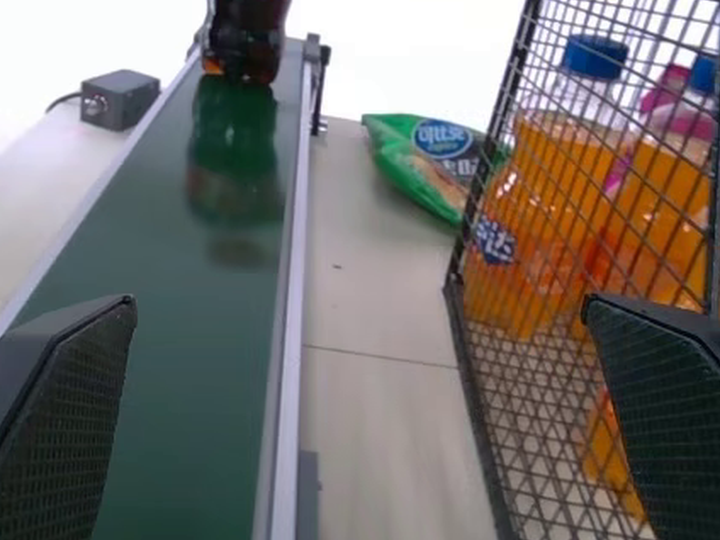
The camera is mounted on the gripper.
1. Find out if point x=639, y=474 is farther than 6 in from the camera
nope
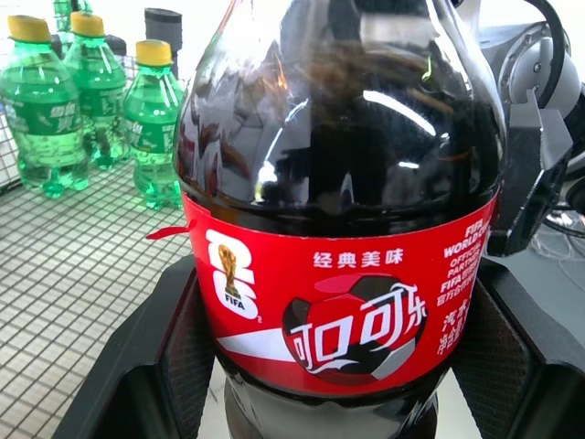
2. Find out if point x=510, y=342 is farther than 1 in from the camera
yep
